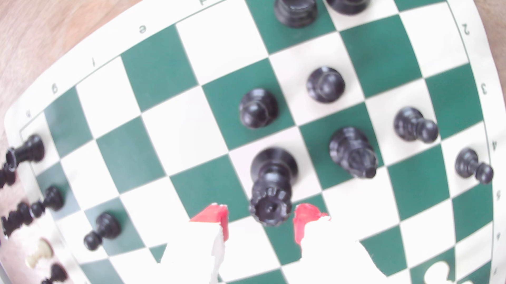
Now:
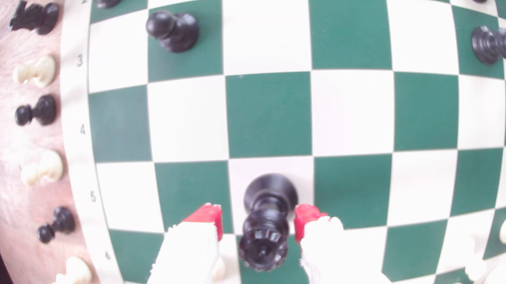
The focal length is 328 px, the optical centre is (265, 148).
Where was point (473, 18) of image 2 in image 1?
[330, 124]
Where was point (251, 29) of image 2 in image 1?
[147, 215]
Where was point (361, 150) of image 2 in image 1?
[254, 271]
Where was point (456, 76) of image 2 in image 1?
[320, 194]
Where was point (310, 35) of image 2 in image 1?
[185, 210]
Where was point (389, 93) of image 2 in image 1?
[259, 231]
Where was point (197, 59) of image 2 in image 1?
[127, 239]
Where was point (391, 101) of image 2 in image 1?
[263, 236]
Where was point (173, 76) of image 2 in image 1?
[120, 252]
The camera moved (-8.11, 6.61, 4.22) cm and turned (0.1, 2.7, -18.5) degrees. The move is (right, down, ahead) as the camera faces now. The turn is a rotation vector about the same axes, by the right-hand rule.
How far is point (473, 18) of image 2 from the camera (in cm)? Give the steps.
Same point in image 1: (330, 124)
Lens distortion: too large to triangulate
Depth by eye ~ 12.0 cm
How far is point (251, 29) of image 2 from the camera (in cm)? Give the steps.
Same point in image 1: (147, 215)
Lens distortion: too large to triangulate
Depth by eye ~ 13.2 cm
